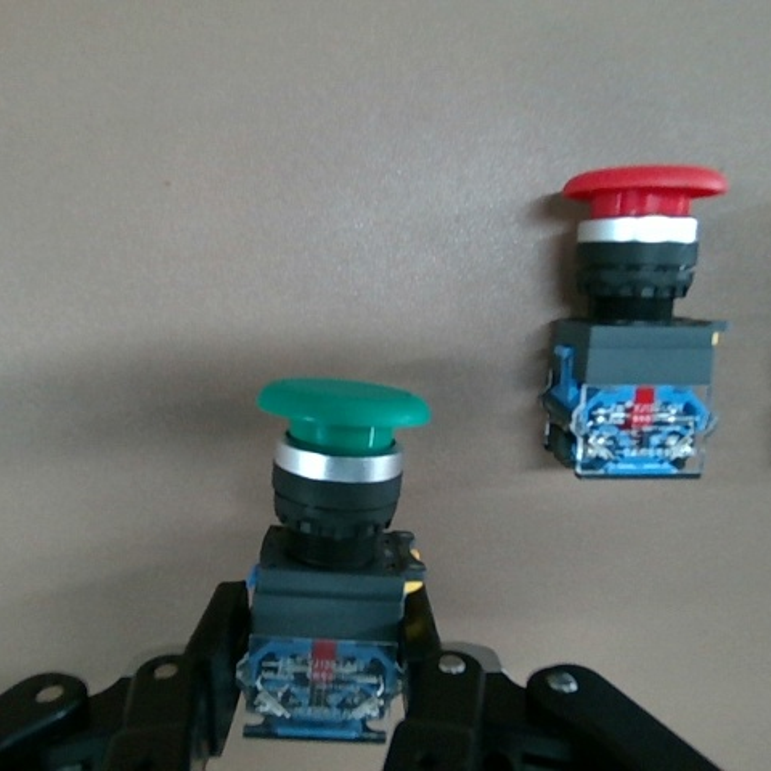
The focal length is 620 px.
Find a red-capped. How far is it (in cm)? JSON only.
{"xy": [624, 191], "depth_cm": 14.9}
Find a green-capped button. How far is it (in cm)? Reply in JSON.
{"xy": [338, 416], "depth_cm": 12.6}
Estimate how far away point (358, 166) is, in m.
0.171
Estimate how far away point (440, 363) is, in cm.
17.9
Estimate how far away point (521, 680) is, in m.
0.192
